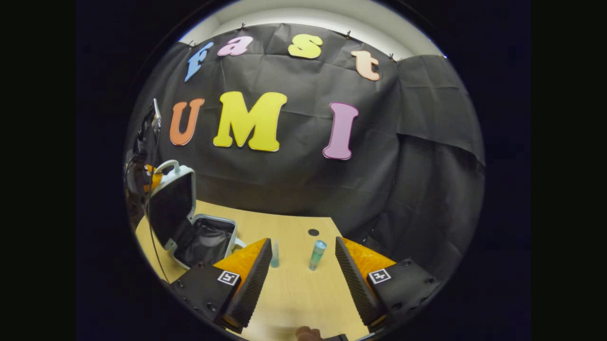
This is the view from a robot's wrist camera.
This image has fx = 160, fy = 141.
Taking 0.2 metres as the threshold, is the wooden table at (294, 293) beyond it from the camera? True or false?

True

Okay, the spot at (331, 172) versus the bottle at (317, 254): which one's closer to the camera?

The bottle at (317, 254)

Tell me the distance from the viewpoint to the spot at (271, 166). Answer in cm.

72.1 centimetres

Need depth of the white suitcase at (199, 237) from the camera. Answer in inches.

19.3 inches

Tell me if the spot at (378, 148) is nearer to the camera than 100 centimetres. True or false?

True

